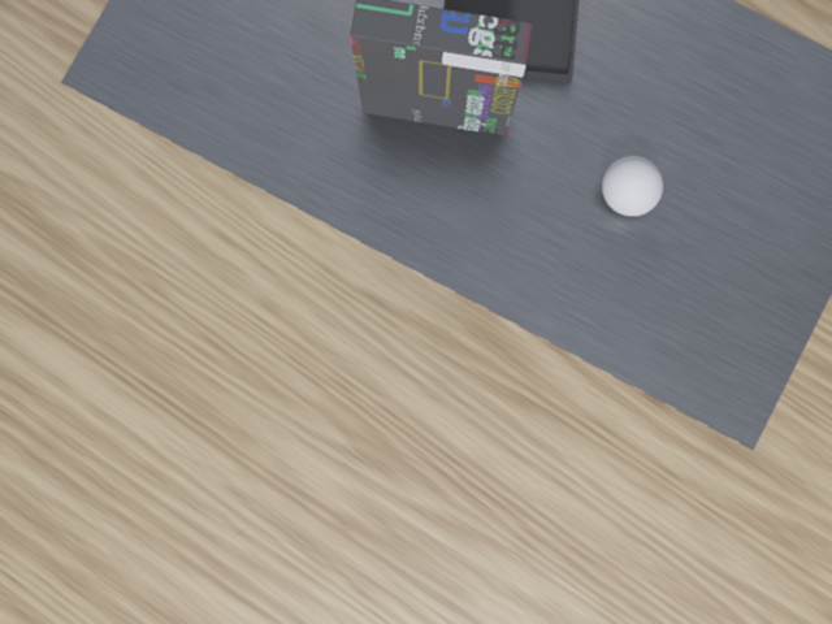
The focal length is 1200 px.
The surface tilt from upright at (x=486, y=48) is 89°.
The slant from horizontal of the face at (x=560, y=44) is 0°.
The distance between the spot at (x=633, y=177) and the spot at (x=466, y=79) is 14 centimetres.
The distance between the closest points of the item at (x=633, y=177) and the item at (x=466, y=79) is 7 centimetres.
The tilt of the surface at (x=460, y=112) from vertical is 0°.
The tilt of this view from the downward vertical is 7°.
